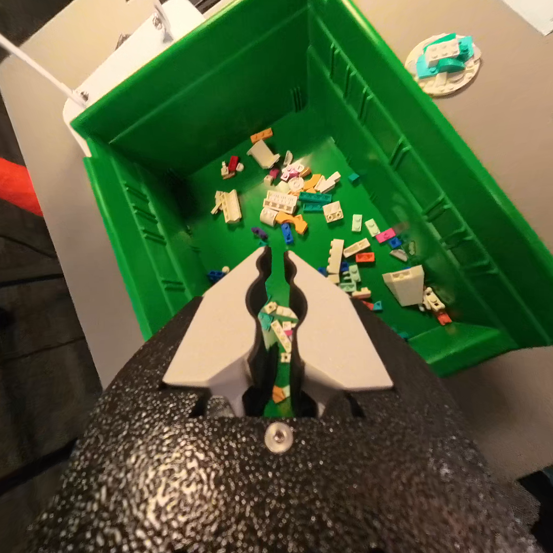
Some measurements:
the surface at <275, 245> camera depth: 9.4 inches
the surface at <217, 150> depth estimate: 10.1 inches
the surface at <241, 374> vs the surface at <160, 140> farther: the surface at <160, 140>
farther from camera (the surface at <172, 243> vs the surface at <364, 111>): the surface at <172, 243>
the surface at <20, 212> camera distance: 53.5 inches
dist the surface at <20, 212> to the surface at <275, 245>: 74.7 inches
